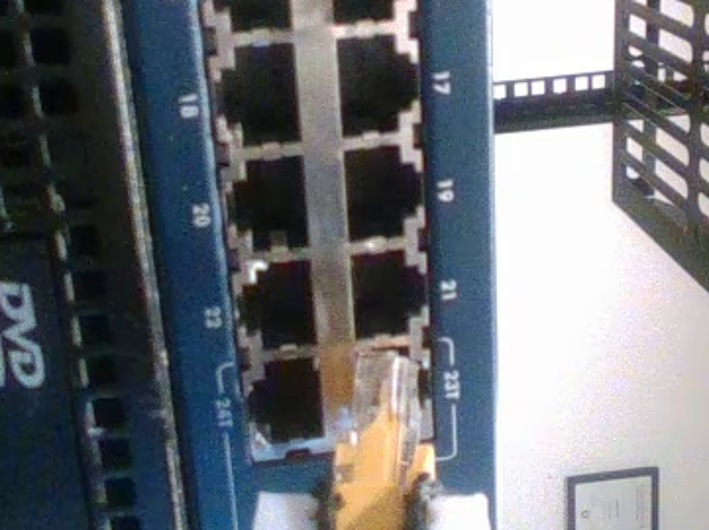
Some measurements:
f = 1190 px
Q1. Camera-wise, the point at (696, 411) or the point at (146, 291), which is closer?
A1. the point at (146, 291)

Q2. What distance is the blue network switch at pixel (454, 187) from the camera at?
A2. 0.5 ft

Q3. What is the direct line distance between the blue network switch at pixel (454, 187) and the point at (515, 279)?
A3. 9.2 ft

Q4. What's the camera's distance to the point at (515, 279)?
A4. 9.6 ft

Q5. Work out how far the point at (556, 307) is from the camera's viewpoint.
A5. 9.8 ft

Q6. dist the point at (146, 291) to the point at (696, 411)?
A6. 10.5 ft

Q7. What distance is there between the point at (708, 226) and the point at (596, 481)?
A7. 9.9 ft

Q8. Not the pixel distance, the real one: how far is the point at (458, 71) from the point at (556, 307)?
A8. 9.4 ft

